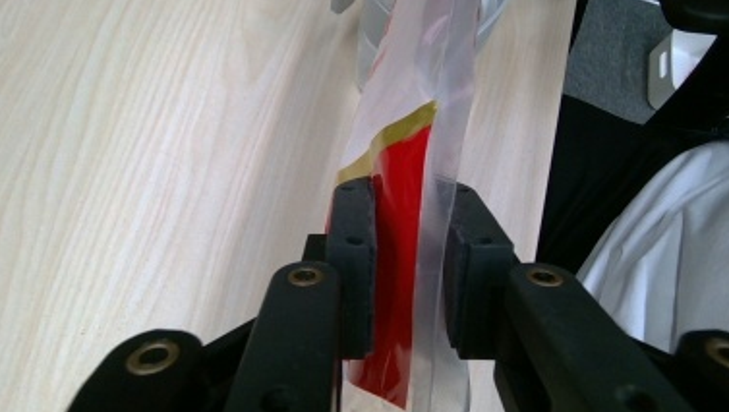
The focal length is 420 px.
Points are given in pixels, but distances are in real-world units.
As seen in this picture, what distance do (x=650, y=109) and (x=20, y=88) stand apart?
1.252 metres

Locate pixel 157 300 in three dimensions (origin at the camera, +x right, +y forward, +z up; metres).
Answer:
(-0.138, 0.281, -0.064)

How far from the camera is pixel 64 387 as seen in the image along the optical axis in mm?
264

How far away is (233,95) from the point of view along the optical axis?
32.2 centimetres

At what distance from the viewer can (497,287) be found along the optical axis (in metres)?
0.083

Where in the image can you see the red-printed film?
(401, 273)

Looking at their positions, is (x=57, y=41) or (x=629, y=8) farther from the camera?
(x=629, y=8)

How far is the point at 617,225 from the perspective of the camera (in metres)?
0.368

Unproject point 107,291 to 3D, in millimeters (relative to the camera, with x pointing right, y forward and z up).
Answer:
(-172, 280, -57)

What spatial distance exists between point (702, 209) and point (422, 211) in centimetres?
34.5

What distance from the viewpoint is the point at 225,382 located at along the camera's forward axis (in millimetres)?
67

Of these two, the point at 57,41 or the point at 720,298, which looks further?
the point at 57,41

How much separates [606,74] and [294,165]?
1.069m

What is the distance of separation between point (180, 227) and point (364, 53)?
0.175 m

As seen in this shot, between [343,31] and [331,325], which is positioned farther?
[343,31]

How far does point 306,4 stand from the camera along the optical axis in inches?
13.66

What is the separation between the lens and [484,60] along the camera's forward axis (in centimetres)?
34.5

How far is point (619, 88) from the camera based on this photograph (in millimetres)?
1068
